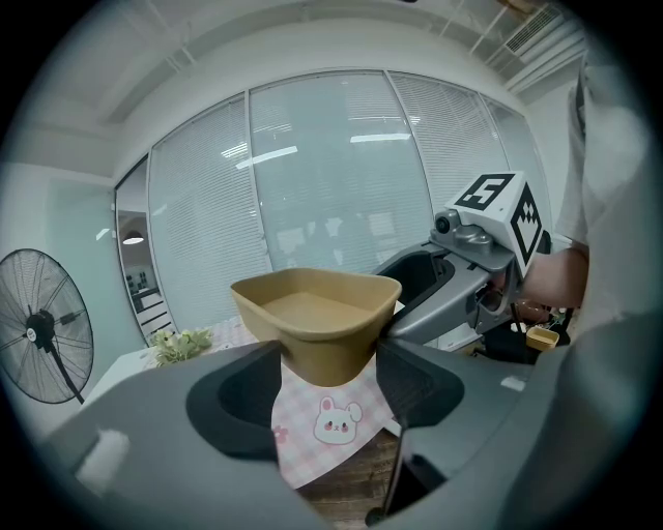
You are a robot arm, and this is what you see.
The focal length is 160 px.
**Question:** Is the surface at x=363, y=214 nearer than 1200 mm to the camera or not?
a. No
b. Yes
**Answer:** b.

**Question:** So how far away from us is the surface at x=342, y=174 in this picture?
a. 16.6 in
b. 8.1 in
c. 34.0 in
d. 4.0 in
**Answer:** c.

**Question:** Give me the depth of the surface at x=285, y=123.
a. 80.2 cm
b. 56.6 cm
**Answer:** a.

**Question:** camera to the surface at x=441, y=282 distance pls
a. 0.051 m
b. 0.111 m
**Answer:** b.

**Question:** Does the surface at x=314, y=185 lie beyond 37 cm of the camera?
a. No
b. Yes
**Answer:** b.

